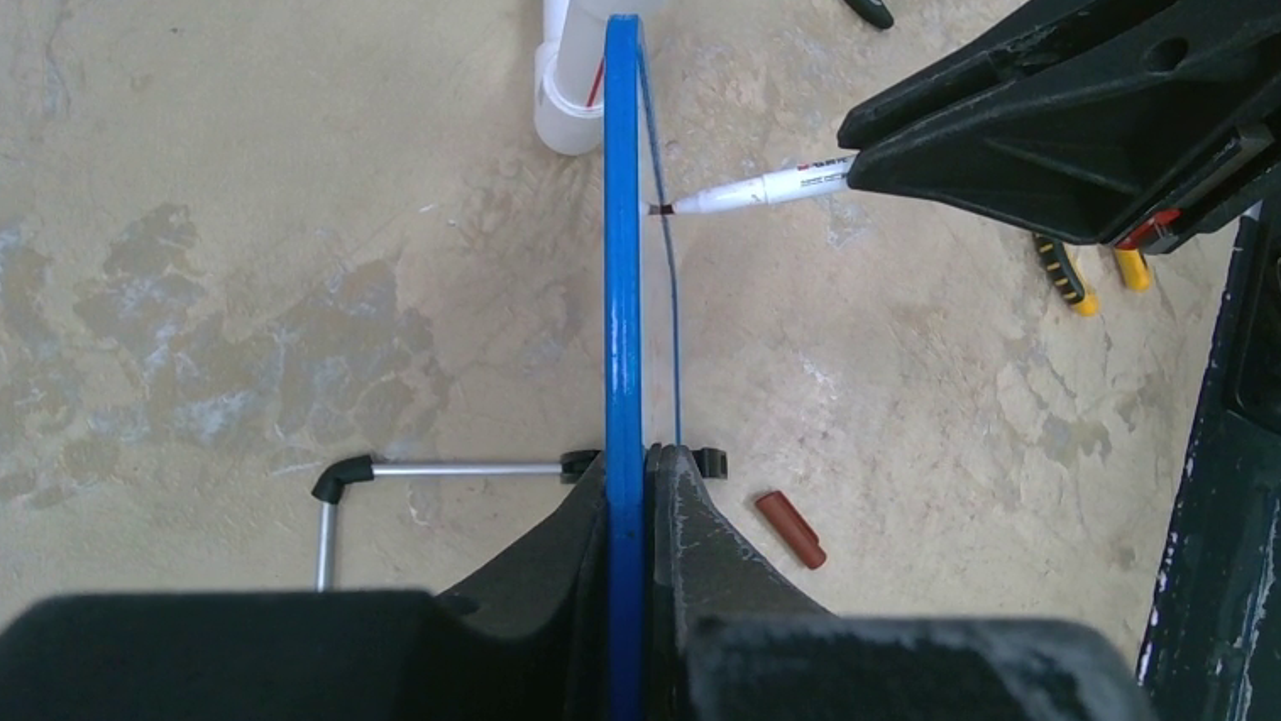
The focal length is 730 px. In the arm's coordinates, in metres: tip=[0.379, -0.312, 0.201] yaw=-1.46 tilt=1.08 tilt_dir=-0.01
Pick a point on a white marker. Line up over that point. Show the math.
White marker: pixel (811, 180)
Where the gripper would land: (574, 484)
Gap right in the image ~ 0.056 m
Gap up in the image ~ 0.086 m
Image right, in the arm's axes = (cos(yaw), sin(yaw)) = (cos(-1.46), sin(-1.46)) = (0.111, -0.994)
Image up, in the arm's axes = (-sin(yaw), cos(yaw)) = (0.994, 0.111)
Move = gap right * image right + gap up * image up = 0.056 * (0.111, -0.994) + 0.086 * (0.994, 0.111) = (0.092, -0.046) m
New position = tip + move = (0.379, -0.312) + (0.092, -0.046) = (0.471, -0.358) m
Distance to move = sqrt(0.092**2 + (-0.046)**2) = 0.103 m
Lined up before moving (within 0.02 m)? 0.103 >= 0.02, so no
